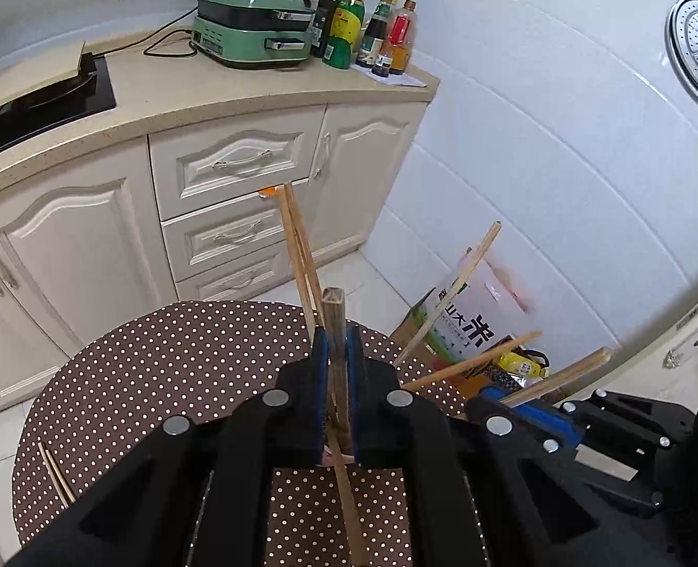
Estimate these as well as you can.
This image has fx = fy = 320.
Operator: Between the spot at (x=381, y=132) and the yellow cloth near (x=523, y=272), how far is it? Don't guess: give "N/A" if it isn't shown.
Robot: N/A
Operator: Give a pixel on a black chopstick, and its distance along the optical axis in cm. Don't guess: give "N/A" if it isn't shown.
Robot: N/A
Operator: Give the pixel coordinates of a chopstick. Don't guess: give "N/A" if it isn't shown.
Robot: (x=335, y=331)
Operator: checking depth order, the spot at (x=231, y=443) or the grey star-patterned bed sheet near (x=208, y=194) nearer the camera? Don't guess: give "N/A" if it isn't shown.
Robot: N/A
